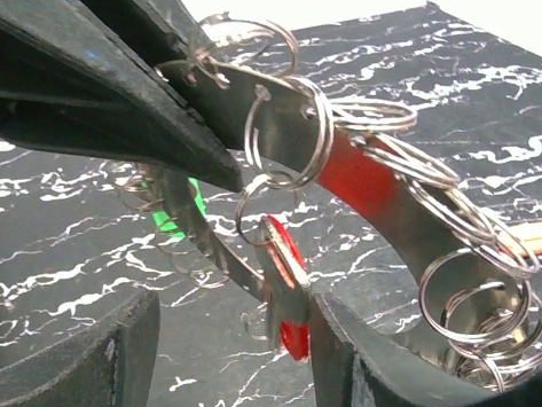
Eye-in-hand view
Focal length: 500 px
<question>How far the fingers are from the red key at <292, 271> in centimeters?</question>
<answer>3.2 centimetres</answer>
